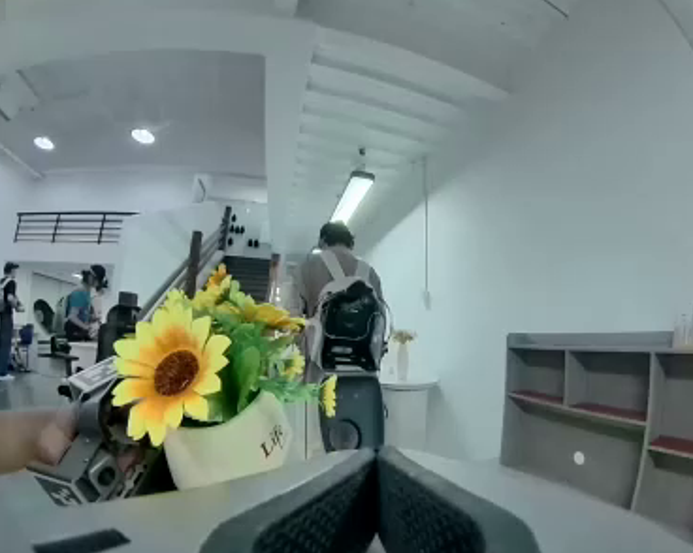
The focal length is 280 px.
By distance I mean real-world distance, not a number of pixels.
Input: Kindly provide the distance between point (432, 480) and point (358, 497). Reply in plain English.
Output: About 2.9 cm, straight-line.
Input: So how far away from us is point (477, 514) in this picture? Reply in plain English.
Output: I'd say 5.2 cm.
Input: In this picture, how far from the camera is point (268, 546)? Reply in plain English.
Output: Point (268, 546) sits about 5.0 cm away.
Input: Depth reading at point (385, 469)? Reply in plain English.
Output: About 8.7 cm from the camera.
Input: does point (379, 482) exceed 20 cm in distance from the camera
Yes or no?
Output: no
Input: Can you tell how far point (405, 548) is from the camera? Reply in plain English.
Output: Maybe 6.9 cm.
